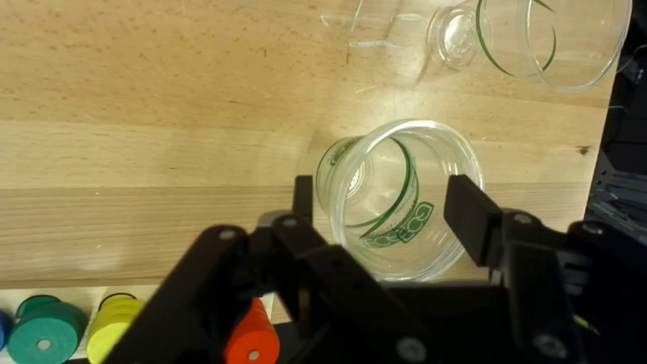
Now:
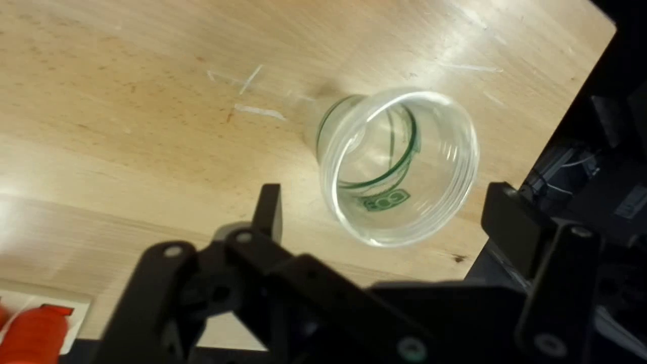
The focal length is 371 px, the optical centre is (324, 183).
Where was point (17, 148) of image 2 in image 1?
[183, 137]
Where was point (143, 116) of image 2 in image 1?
[278, 77]
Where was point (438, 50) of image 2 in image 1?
out of view
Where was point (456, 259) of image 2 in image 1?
[581, 151]
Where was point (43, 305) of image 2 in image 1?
hidden
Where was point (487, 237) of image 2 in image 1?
[603, 119]
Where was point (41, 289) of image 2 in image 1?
hidden
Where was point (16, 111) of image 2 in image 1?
[177, 101]
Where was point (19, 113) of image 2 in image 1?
[179, 102]
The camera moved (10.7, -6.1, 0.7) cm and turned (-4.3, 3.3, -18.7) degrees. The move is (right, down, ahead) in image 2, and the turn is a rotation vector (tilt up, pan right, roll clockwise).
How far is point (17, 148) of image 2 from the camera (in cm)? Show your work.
Match in image 1: (183, 137)
Lens distortion: small
Without the rotation = (183, 137) rotated by (4.3, -3.3, 18.7) degrees = (184, 59)
Parallax in x = 184 - 17 = 167 px
Pixels from centre = 184 - 324 = -140 px
Depth = (focal length × move right - pixels from centre × move ahead) / parallax = (371 × 10.7 - (-140) × 0.7) / 167 = (3969.7 - (-98)) / 167 = 4067.7 / 167 = 24.4 cm
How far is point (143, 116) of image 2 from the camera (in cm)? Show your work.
Match in image 1: (278, 77)
Lens distortion: small
Without the rotation = (278, 77) rotated by (4.3, -3.3, 18.7) degrees = (297, 33)
Parallax in x = 297 - 143 = 154 px
Pixels from centre = 297 - 324 = -27 px
Depth = (focal length × move right - pixels from centre × move ahead) / parallax = (371 × 10.7 - (-27) × 0.7) / 154 = (3969.7 - (-18.9)) / 154 = 3988.6 / 154 = 25.9 cm
